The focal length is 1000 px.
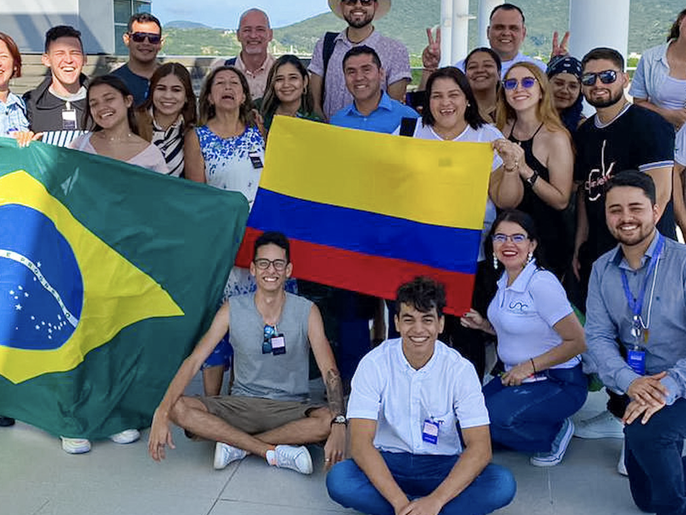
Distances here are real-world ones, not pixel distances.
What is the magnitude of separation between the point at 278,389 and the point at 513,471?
1.17 metres

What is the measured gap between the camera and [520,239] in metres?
4.59

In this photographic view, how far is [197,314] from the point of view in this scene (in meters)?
4.96

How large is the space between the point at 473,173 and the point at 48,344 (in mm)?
2236

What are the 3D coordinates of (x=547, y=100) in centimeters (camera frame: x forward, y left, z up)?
(501, -102, 78)

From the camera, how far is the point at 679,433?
13.0ft

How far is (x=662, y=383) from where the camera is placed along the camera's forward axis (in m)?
4.00

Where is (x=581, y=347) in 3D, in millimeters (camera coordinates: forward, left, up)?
(4621, -1087, -411)

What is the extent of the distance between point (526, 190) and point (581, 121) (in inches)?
21.8

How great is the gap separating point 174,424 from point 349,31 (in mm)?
2607

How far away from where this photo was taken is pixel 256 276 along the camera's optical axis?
15.2 ft

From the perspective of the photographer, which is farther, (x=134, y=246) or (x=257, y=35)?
(x=257, y=35)

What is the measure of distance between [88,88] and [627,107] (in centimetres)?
271

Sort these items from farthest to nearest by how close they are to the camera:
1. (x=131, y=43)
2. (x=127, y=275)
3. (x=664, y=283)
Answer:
(x=131, y=43) > (x=127, y=275) > (x=664, y=283)

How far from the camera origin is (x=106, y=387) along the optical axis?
15.9 feet

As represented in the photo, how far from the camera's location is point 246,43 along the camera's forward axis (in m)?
6.24

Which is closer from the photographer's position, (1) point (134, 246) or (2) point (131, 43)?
(1) point (134, 246)

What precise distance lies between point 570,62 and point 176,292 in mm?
2621

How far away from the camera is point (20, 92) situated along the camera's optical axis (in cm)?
1214

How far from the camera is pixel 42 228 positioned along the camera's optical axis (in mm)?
4758

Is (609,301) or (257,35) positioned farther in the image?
(257,35)

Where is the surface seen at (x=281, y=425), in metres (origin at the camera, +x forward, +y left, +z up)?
(4.76, 0.29, -0.80)

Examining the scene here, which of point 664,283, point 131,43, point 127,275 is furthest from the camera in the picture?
point 131,43
